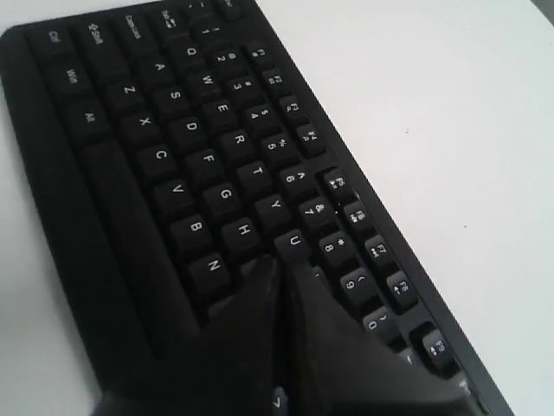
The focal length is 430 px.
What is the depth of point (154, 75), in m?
0.212
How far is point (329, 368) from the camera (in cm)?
6.3
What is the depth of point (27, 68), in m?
0.200
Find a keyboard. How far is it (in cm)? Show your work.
Position in the image: (183, 153)
Opposite edges: (80, 334), (355, 162)
Span in pixels = √((355 − 80)² + (334 − 162)²) = 324 px
Actual span ≈ 14.8 cm
Distance = focal length × actual span ÷ span in pixels = 430 × 14.8 ÷ 324 = 19.6 cm
